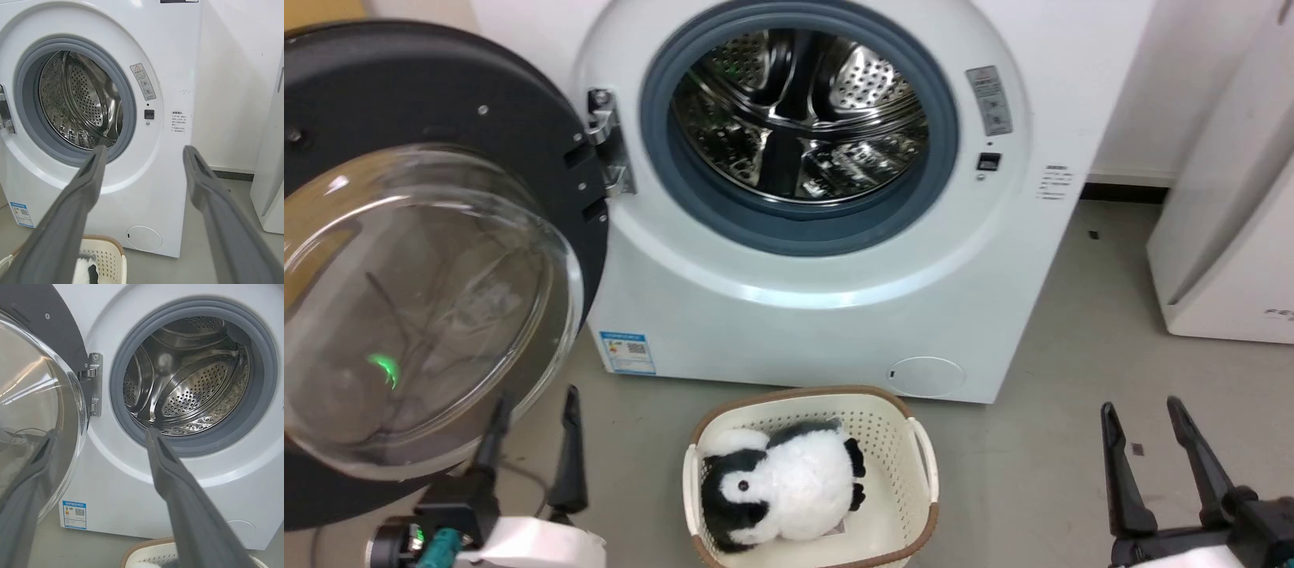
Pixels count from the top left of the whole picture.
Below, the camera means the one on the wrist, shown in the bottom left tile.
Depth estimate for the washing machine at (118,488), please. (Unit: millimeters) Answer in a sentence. The washing machine at (118,488) lies at roughly 554 millimeters from the camera.
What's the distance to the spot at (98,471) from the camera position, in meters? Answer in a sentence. Seen from the camera, the spot at (98,471) lies at a depth of 0.529 meters.
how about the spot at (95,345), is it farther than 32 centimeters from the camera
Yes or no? Yes.
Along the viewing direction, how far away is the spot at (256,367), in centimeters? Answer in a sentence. From the lens, the spot at (256,367) is about 46.2 centimeters away.
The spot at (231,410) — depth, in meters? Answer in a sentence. In this image, the depth of the spot at (231,410) is roughly 0.534 meters.
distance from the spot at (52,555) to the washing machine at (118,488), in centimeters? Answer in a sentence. The actual distance between the spot at (52,555) and the washing machine at (118,488) is close to 28.9 centimeters.
